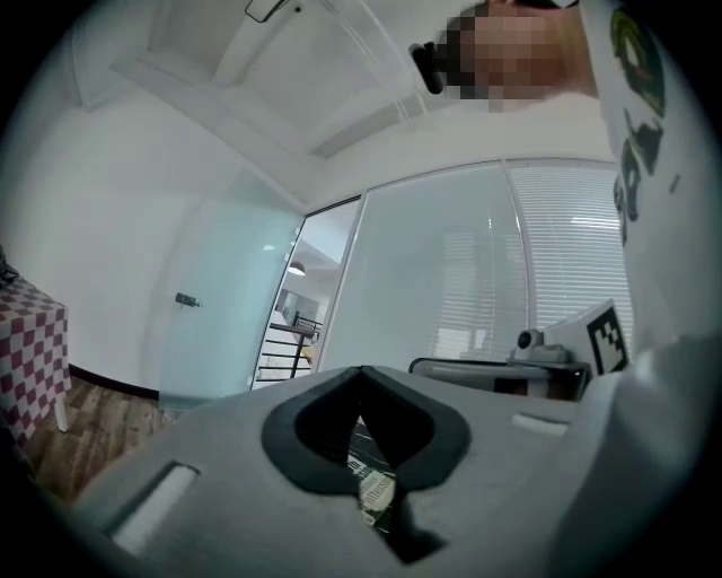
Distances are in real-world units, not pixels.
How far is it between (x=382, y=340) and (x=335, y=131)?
2.56 meters

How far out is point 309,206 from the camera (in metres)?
1.97

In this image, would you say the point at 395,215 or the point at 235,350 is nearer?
the point at 395,215

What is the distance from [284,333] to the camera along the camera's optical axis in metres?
2.21

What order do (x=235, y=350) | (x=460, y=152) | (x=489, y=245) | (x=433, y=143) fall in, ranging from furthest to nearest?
(x=235, y=350)
(x=433, y=143)
(x=460, y=152)
(x=489, y=245)

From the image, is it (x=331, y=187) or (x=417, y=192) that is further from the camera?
(x=331, y=187)

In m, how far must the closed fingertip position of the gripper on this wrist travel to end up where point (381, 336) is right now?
0.82

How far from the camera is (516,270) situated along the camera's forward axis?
60.0 cm

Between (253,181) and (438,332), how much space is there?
2.07 meters

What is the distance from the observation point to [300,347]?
7.438ft

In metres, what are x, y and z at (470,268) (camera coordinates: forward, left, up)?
(0.733, -0.543, 0.084)

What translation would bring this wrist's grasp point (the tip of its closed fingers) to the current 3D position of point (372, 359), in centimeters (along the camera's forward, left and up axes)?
(75.7, -6.7, -34.6)

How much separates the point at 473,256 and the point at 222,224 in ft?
6.29

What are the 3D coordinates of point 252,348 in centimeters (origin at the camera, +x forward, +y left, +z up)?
(152.3, 109.8, -64.8)

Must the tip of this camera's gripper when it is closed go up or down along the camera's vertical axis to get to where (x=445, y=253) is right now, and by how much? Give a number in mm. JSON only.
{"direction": "up", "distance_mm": 223}

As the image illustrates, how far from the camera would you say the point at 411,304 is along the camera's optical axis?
85.7cm

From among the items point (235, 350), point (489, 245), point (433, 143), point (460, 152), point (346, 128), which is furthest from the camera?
point (346, 128)

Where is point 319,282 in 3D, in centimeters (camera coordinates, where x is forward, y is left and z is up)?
(314.9, 73.6, 5.2)

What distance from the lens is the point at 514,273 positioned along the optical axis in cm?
60.1

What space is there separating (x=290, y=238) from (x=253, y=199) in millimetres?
592

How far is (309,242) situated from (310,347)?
1.52m

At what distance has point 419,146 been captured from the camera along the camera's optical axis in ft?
4.09

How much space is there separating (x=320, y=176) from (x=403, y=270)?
2044 mm

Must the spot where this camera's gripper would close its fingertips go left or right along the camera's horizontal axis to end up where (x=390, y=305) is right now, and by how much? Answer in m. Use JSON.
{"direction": "right", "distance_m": 0.168}

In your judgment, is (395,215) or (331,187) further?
(331,187)

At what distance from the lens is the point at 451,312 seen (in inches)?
28.55

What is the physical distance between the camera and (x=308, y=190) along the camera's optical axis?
206.3 cm
